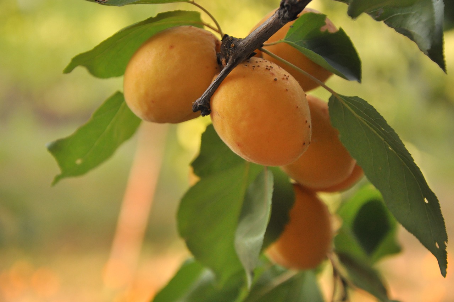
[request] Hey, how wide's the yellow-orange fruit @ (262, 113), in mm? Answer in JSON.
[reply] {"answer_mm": 44}
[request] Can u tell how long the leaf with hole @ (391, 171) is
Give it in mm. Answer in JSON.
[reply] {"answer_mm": 90}
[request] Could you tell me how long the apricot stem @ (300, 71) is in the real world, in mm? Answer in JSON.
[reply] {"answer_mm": 41}
